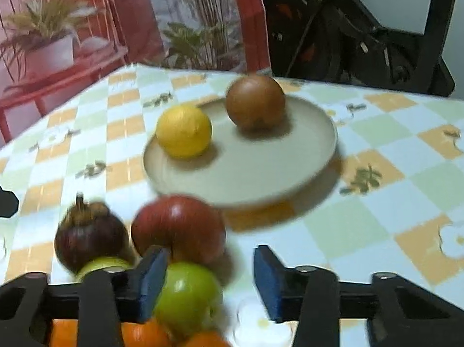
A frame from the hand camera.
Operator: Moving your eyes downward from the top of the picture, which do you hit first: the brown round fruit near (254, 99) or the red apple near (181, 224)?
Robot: the brown round fruit
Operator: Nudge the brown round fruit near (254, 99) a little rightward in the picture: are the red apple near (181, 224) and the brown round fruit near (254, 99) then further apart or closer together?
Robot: further apart
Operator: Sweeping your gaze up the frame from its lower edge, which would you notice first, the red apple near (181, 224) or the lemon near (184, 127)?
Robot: the red apple
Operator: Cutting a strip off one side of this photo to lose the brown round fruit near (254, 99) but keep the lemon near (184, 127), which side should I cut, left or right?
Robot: right
